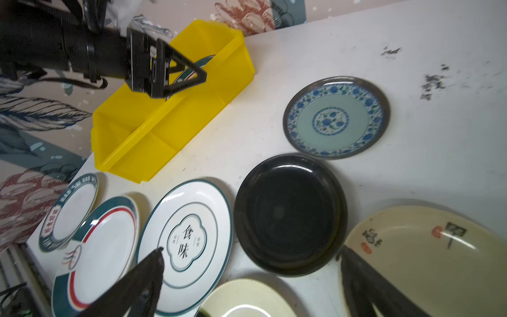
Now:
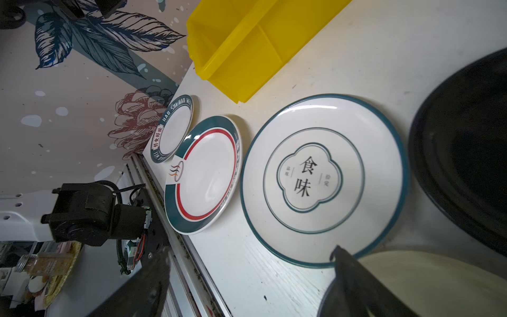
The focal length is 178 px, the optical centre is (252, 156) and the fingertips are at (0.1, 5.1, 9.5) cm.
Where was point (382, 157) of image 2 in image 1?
[225, 221]
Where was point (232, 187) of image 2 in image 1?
[127, 263]
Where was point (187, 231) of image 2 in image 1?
out of view
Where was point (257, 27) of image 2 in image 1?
[148, 134]
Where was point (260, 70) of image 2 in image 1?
[157, 158]
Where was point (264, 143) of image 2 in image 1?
[157, 219]
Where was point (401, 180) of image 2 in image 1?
[229, 234]
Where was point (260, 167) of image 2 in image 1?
[154, 239]
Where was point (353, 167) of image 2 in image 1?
[212, 229]
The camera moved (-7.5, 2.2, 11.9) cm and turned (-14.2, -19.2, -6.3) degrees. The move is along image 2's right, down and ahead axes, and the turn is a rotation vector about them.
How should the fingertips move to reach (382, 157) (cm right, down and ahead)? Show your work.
Match in image 1: (225, 221)
Lens distortion: small
Corrected for the turn = (225, 221) rotated by (14.2, 19.2, 6.3) degrees = (281, 174)
Parallax in x = 281 - 382 = -101 px
Pixels from centre = 281 - 252 = 29 px
Depth = (focal length * move right - pixels from centre * move ahead) / parallax = (178 * (-7.5) - 29 * 11.9) / (-101) = (-1335 - 345.1) / (-101) = -1680.1 / (-101) = 16.6 cm
Right of the camera = (x - centre x) * depth / focal length = (382 - 252) * 16.6 / 178 = 12.1 cm
Down from the camera = (y - centre y) * depth / focal length = (157 - 156) * 16.6 / 178 = 0.1 cm
Offset = (right, down, depth) - fingertips = (12.1, 0.1, 16.6) - (0.1, 5.1, 9.5) = (12.0, -5.0, 7.1) cm
Between the fingers? no
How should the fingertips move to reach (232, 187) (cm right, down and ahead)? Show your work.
Match in image 1: (127, 263)
Lens distortion: small
Corrected for the turn = (127, 263) rotated by (14.2, 19.2, 6.3) degrees = (202, 191)
Parallax in x = 202 - 232 = -30 px
Pixels from centre = 202 - 252 = -50 px
Depth = (focal length * move right - pixels from centre * move ahead) / parallax = (178 * (-7.5) - (-50) * 11.9) / (-30) = (-1335 - (-595)) / (-30) = -740 / (-30) = 24.7 cm
Right of the camera ~ -2.8 cm
Down from the camera ~ 4.0 cm
Offset = (right, down, depth) - fingertips = (-2.8, 4.0, 24.7) - (0.1, 5.1, 9.5) = (-2.9, -1.1, 15.2) cm
Between the fingers? no
